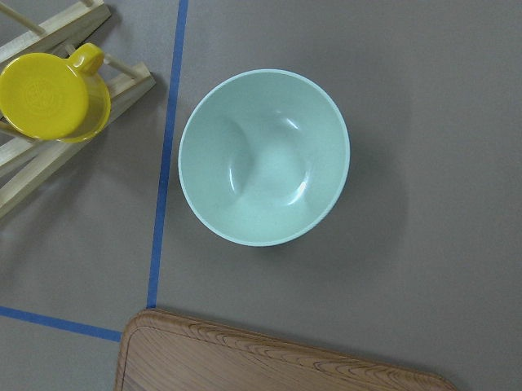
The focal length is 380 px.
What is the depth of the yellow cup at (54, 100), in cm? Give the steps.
Physical span ≈ 6.6 cm
Endpoints: (47, 54), (60, 140)
Span in pixels = √((60 - 47)² + (140 - 54)²) = 87 px
Depth = focal length · physical span / span in pixels = 380 · 6.6 / 87 = 28.8 cm
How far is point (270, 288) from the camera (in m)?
0.333
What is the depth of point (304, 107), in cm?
30.5
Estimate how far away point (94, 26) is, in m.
0.408
